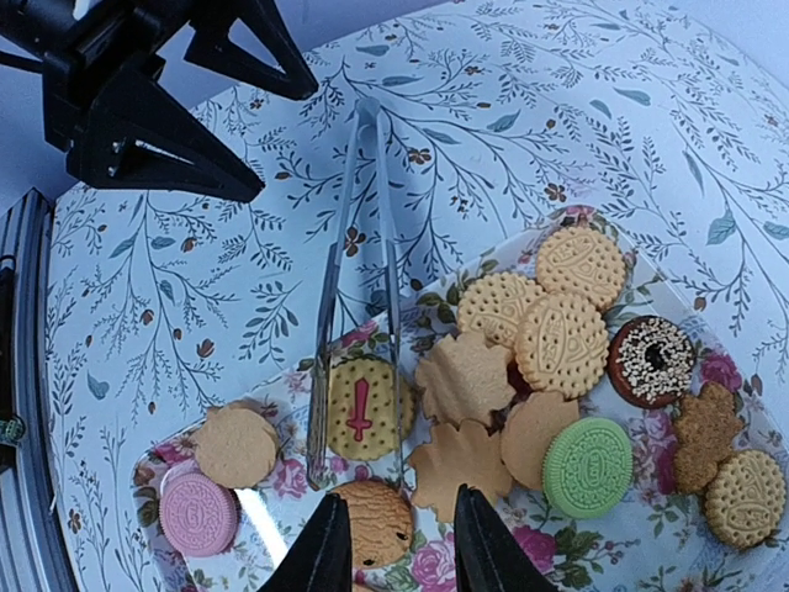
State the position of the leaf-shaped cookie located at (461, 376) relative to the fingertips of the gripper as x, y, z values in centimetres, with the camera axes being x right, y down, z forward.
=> (2.7, -1.7, 8.1)
